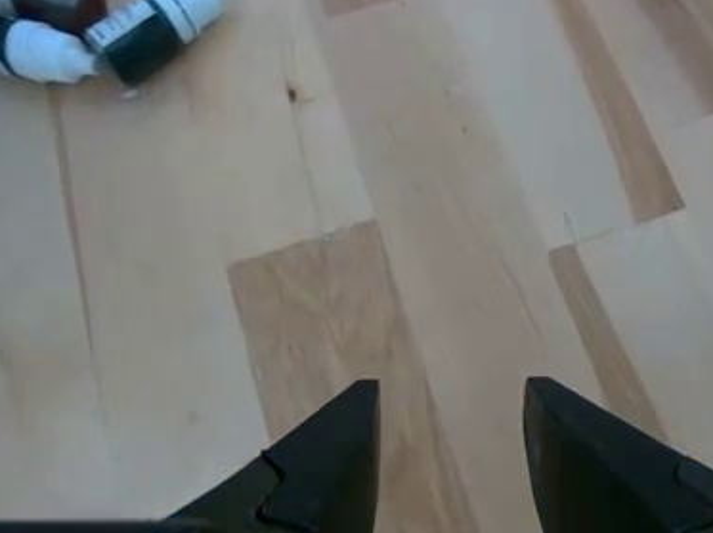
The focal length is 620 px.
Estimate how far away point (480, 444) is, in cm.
16.7
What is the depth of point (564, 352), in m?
0.17
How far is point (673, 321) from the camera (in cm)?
17.4
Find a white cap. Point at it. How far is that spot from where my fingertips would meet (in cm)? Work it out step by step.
Where the fingertips would meet: at (457, 410), depth: about 11.0 cm
White cap: at (48, 56), depth: about 19.1 cm
Forward = object depth - fingertip depth = 19.1 - 11.0 = 8.1 cm
Right of the fingertips: about -11.9 cm
Down from the fingertips: about -9.5 cm
Total distance = sqrt(forward^2 + right^2 + down^2) = sqrt(8.1^2 + (-11.9)^2 + (-9.5)^2) = 17.2 cm
